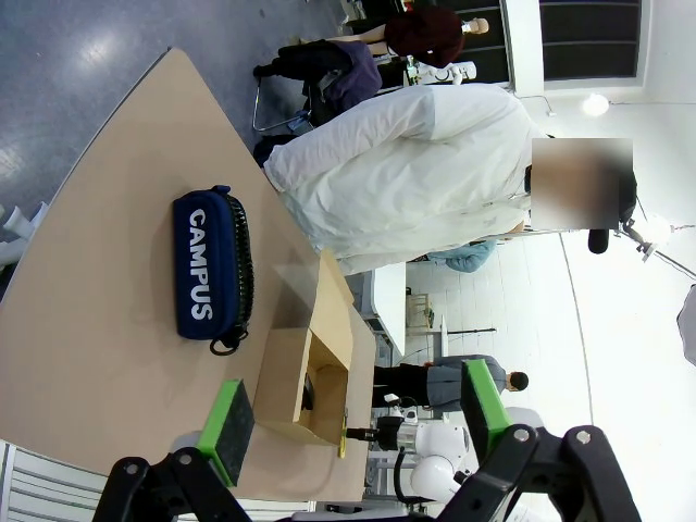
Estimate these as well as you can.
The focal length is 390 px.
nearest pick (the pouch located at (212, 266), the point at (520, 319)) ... the pouch located at (212, 266)
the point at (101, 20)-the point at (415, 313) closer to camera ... the point at (101, 20)
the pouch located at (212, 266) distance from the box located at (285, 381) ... 0.9 ft
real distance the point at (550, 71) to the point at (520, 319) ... 11.0 ft
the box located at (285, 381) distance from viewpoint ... 2.2 ft
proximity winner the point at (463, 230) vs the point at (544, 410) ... the point at (463, 230)
